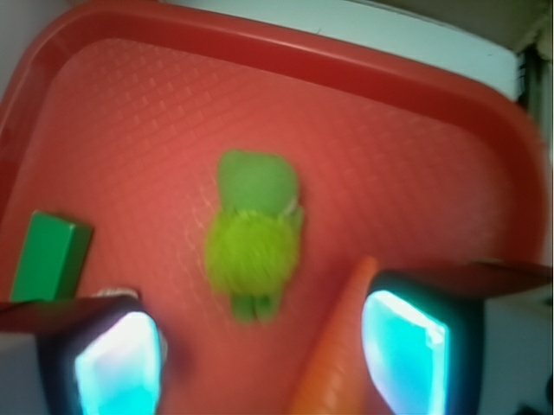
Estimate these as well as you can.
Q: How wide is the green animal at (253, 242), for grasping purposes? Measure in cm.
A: 3.9 centimetres
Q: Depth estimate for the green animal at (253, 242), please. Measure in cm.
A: 11.4 centimetres
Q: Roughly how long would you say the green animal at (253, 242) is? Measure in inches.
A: 2.9 inches
